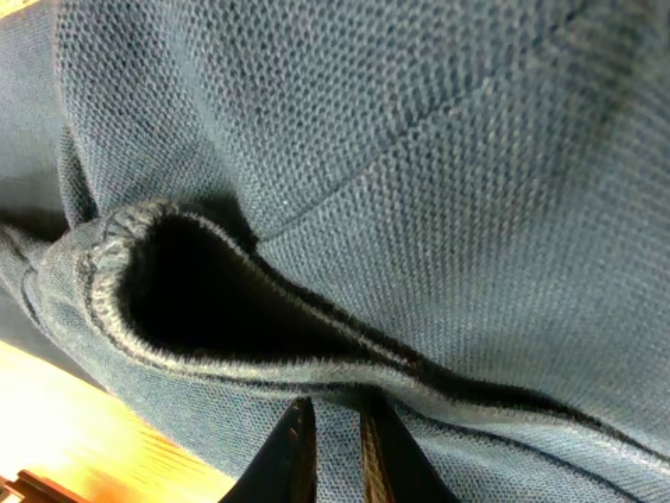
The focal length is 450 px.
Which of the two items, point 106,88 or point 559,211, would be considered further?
point 106,88

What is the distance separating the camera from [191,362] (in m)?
0.11

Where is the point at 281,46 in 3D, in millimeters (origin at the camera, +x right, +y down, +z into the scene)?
(-9, -33, 74)

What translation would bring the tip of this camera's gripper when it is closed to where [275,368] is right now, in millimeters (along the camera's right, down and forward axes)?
(-16, -8, 10)

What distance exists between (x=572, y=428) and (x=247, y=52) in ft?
0.32

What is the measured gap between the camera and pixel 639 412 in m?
0.09

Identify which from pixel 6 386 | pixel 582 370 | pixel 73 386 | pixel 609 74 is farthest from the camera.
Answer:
pixel 6 386

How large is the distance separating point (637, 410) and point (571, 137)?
58 millimetres

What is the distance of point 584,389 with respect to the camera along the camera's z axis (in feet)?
0.29

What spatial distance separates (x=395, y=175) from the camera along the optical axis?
0.07 m

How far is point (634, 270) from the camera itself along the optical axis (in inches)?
2.84

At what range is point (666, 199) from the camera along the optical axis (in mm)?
68

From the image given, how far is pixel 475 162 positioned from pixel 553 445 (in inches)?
2.71

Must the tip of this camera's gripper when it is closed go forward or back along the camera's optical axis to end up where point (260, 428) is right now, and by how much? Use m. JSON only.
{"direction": "forward", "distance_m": 0.042}

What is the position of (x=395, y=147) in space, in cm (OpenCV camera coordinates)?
(1.0, -1.7, 7.2)

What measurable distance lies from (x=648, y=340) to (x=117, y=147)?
0.11 meters

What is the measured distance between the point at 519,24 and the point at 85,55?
0.08 m

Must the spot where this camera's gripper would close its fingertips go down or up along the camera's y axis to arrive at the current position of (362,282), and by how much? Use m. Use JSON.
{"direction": "up", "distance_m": 0.028}

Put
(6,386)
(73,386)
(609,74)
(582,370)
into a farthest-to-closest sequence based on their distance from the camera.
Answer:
(6,386) → (73,386) → (582,370) → (609,74)

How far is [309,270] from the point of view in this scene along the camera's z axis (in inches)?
3.60

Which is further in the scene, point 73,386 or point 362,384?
point 73,386

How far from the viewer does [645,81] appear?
6.2cm

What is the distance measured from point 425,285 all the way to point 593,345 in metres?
0.03

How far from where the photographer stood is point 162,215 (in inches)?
4.13

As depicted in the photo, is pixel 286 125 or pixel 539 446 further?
pixel 539 446

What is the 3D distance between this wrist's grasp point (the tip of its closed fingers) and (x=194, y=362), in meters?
0.04

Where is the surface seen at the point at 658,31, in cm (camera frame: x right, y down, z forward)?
(4.5, -3.1, 6.1)
